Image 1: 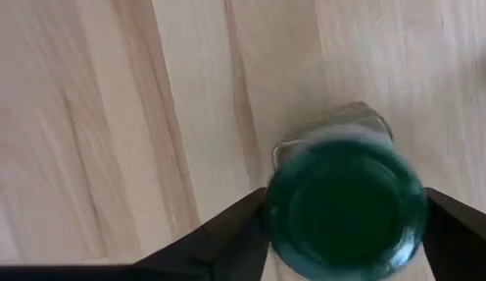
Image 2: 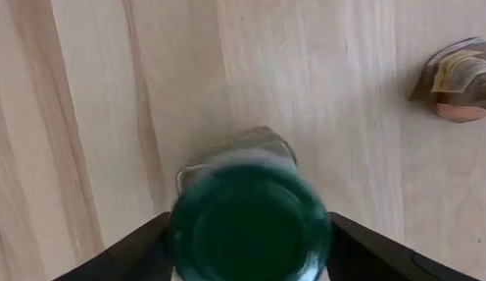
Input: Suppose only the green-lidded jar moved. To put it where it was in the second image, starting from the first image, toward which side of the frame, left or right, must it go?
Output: left
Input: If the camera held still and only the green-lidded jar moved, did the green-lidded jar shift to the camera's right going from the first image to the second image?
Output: no
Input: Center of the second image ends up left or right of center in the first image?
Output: right
